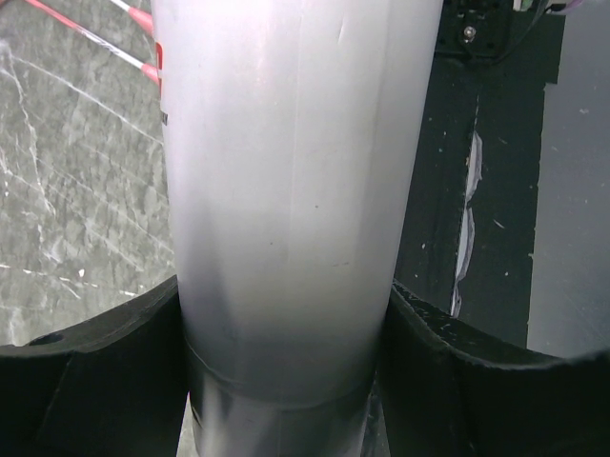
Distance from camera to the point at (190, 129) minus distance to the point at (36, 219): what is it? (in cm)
-27.9
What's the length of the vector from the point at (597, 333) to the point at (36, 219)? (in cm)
48.4
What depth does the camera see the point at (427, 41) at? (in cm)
7.1
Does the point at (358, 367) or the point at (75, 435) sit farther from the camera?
point at (358, 367)
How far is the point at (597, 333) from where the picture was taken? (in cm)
26.7
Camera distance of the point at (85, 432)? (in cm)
6.9
